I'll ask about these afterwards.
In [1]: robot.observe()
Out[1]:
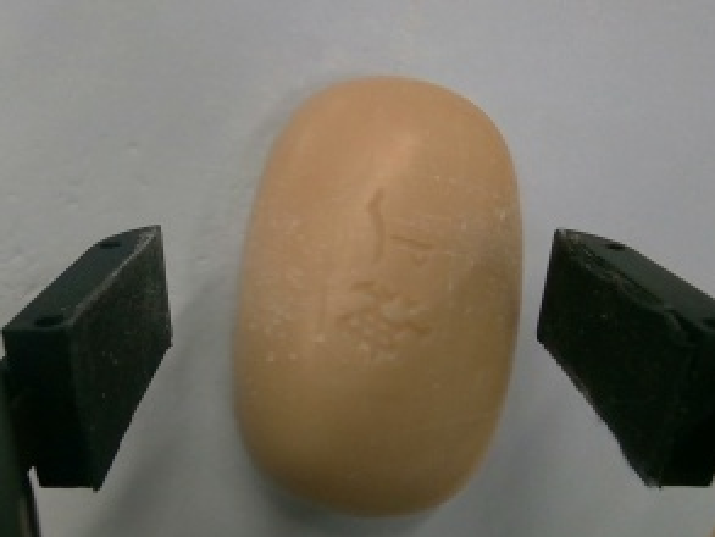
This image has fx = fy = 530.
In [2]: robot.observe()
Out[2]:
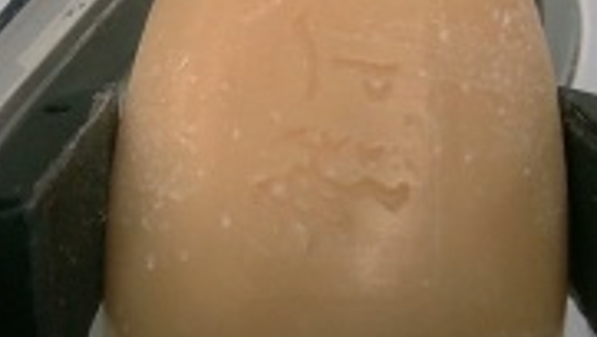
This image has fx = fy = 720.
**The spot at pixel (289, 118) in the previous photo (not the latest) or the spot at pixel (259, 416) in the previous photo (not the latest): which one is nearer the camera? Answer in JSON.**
{"estimate": "spot at pixel (259, 416) in the previous photo (not the latest)"}

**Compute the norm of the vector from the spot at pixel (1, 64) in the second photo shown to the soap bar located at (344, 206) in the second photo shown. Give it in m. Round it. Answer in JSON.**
{"estimate_m": 0.08}

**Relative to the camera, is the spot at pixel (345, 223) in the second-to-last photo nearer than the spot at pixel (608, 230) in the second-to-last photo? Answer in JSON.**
{"estimate": true}

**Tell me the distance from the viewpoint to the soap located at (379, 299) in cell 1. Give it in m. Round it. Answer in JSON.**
{"estimate_m": 0.10}

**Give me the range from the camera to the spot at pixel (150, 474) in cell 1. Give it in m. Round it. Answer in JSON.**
{"estimate_m": 0.11}

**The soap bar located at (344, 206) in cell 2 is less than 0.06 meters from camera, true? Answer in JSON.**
{"estimate": false}

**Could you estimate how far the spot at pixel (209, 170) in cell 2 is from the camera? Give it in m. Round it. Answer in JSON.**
{"estimate_m": 0.08}

